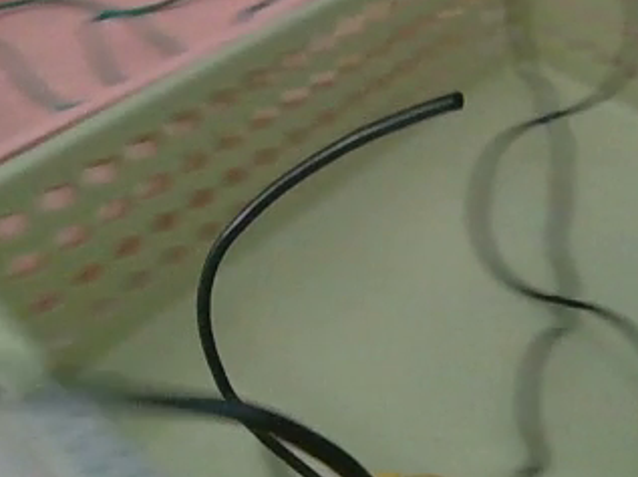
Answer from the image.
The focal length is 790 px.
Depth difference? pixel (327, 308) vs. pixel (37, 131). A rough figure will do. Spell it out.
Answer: Five centimetres
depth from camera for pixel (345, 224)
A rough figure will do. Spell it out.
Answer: Thirty centimetres
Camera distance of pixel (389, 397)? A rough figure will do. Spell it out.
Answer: Twenty-five centimetres
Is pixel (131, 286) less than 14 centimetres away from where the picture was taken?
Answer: No
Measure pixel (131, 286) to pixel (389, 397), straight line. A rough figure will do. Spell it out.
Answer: Nine centimetres
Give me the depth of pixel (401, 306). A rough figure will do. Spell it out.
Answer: Twenty-eight centimetres
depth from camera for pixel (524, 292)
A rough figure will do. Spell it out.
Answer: Twenty-eight centimetres
